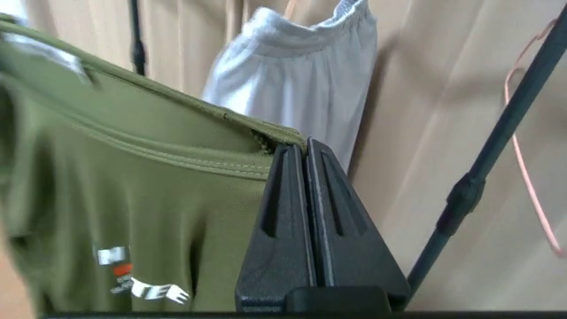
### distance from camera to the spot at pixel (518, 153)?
510 millimetres

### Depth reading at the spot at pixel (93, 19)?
827 millimetres

